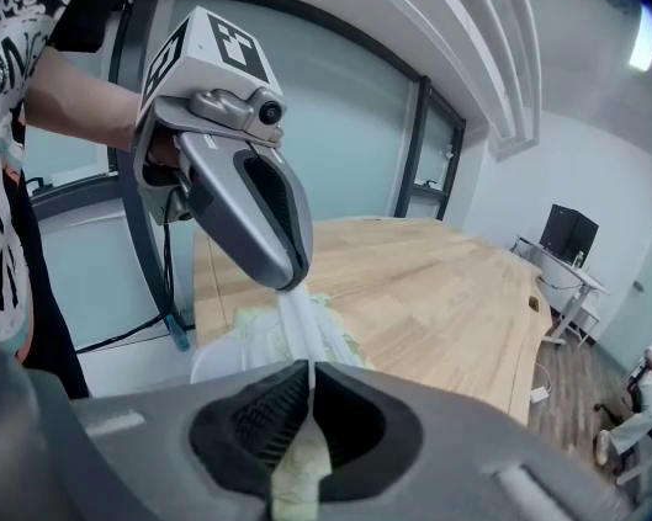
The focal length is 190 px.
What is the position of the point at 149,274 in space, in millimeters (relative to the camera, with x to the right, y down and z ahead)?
(-754, 49, 602)

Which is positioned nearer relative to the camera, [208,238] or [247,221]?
[247,221]

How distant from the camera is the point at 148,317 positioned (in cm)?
74.6

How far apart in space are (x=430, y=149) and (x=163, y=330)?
2.585m

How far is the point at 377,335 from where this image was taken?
0.751ft

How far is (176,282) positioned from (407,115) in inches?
76.63

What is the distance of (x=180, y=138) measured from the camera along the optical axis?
0.071 metres

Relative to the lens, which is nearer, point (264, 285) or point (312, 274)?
point (264, 285)

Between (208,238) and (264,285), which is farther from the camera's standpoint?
(208,238)

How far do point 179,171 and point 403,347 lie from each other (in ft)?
0.945

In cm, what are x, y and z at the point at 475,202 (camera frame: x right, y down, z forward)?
(167.3, -66.0, 177.3)

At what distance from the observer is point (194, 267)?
307mm

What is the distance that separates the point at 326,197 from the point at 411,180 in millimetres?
759

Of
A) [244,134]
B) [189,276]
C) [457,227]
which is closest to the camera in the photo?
[244,134]

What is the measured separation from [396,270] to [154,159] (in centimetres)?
43.2

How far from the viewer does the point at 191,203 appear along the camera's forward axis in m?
0.086

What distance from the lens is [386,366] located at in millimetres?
187

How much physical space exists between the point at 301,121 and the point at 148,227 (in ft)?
2.875

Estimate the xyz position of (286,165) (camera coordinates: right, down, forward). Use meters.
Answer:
(-0.032, -0.080, 0.146)

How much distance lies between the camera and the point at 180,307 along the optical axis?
87.6 cm

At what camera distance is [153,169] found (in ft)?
0.301

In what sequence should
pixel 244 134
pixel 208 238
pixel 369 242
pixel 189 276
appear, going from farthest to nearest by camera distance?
pixel 189 276
pixel 369 242
pixel 208 238
pixel 244 134

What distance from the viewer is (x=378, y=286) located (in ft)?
1.115
